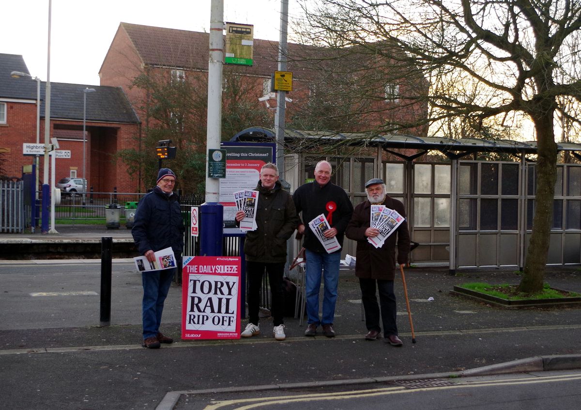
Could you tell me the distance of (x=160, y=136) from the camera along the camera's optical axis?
30.6 m

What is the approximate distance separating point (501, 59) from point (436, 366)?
214 inches

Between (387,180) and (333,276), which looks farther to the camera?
(387,180)

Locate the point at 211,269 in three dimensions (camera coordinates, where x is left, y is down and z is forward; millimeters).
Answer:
(923, 748, 7605)

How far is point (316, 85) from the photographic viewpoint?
12.3 metres

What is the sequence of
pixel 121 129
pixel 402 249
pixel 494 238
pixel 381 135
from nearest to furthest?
pixel 402 249 → pixel 381 135 → pixel 494 238 → pixel 121 129

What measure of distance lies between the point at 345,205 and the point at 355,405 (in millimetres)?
2896

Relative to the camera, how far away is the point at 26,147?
1015 inches

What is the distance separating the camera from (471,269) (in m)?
14.0

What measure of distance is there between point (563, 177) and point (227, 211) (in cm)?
930

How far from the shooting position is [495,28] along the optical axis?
33.1ft

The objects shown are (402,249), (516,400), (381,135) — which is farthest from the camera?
(381,135)

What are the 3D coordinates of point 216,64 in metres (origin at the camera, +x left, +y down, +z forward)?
(0.97, -1.84, 8.52)

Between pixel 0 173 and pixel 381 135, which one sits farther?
pixel 0 173

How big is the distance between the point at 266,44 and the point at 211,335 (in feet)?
68.4

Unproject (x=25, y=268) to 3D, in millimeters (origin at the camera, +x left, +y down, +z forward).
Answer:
(5852, 1408, 14422)

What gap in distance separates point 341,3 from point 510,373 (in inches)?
236

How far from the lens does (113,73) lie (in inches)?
2039

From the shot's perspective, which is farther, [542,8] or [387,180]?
[387,180]

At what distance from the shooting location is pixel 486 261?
46.4 ft

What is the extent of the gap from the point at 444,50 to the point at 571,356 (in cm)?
484

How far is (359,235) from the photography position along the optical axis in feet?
24.7

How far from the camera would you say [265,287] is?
930 cm
